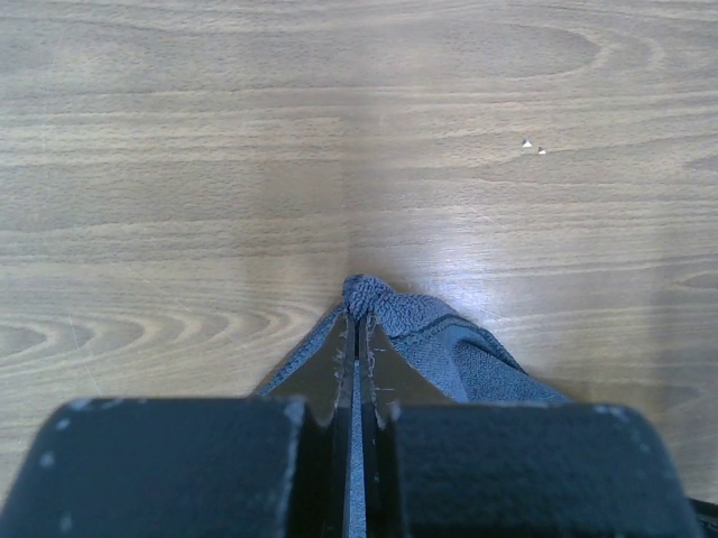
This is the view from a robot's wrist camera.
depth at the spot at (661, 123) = 26.1cm.
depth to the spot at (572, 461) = 3.1cm.
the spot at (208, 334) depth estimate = 23.9cm.
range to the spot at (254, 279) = 24.0cm.
